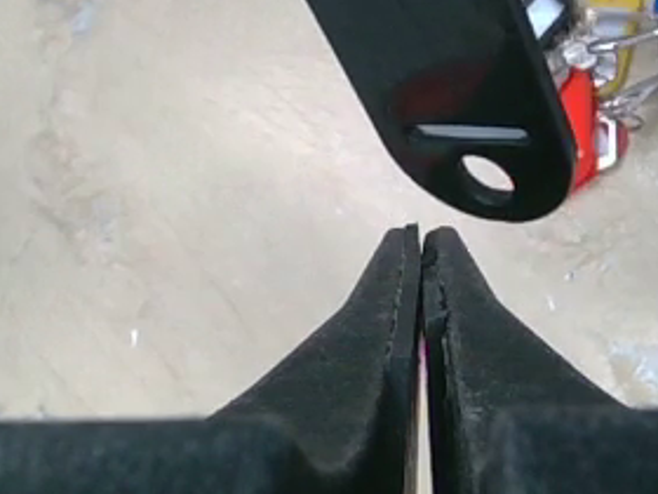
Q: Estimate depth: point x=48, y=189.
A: 0.499 m
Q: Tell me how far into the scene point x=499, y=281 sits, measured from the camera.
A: 0.373 m
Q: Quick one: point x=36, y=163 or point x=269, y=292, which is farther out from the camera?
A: point x=36, y=163
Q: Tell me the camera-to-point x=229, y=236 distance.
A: 0.440 m
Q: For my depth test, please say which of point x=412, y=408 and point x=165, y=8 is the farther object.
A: point x=165, y=8
